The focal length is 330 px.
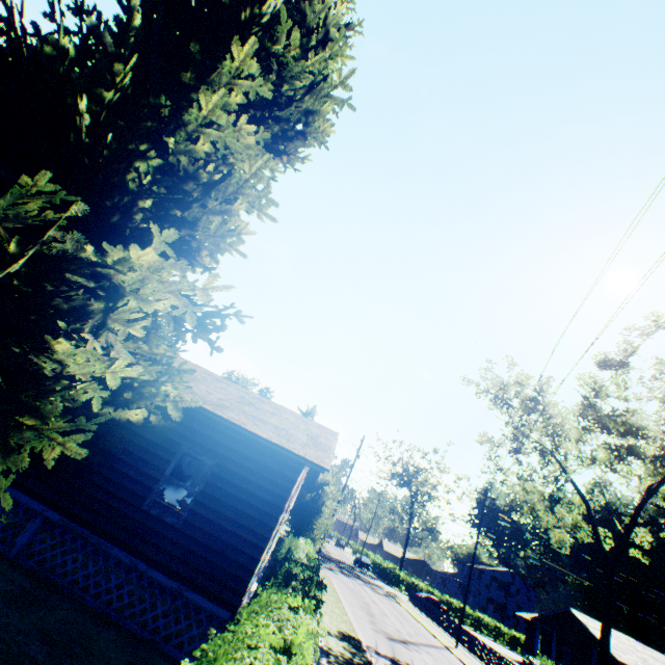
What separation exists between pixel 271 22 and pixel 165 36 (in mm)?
2967

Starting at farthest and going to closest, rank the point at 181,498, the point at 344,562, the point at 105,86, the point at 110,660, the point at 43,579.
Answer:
the point at 344,562 → the point at 181,498 → the point at 43,579 → the point at 105,86 → the point at 110,660

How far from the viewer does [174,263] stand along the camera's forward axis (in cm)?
616

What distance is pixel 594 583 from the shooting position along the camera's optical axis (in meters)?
59.2

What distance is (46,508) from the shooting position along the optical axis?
7750mm

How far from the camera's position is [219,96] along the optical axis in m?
6.73

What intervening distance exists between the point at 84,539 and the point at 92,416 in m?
3.63

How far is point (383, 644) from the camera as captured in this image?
16.2 meters

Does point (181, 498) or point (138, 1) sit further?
point (181, 498)

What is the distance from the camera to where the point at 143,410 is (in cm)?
708

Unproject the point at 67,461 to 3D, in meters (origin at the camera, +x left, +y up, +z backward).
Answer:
(5.09, -2.48, -6.38)

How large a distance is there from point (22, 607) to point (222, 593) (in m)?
3.59

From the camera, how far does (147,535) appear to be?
778 cm

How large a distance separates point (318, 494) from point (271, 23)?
23.4 meters

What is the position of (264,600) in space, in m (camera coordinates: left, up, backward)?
(1.26, -4.97, -6.18)

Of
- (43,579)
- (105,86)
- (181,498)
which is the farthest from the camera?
(181,498)

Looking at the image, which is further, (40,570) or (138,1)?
(40,570)

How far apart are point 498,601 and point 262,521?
7626 cm

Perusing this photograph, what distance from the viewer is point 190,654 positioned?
7.36m

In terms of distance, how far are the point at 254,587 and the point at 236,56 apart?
14023 millimetres

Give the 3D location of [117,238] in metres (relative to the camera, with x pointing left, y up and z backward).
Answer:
(4.36, 1.91, -6.75)

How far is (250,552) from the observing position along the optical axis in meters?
7.82

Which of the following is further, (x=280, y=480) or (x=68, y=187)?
(x=280, y=480)
